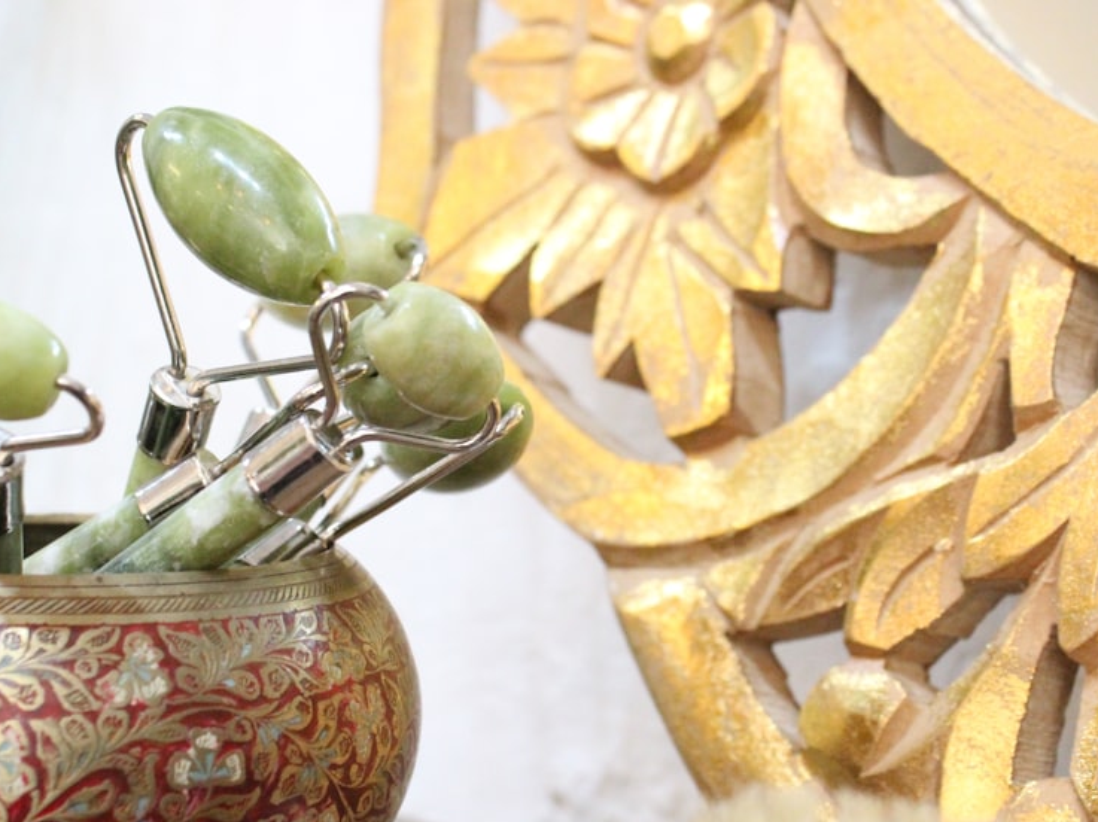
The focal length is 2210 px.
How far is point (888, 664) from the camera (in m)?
0.441
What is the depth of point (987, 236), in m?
0.437
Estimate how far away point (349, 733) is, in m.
0.373
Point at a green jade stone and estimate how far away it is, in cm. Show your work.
Position in the image: (243, 204)
Opposite edges: (152, 118), (325, 282)
Size in pixels = sqrt((325 - 152)**2 + (282 - 118)**2) = 238 px
Physical size ~ 3.9 cm
Depth = focal length * physical size / size in pixels = 2210 * 3.9 / 238 = 36.2 cm
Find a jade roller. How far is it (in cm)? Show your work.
Position in the image: (324, 444)
Opposite edges: (106, 569), (484, 325)
Size in pixels = sqrt((484 - 106)**2 + (569 - 325)**2) = 450 px
Physical size ~ 7.4 cm
Depth = focal length * physical size / size in pixels = 2210 * 7.4 / 450 = 36.3 cm
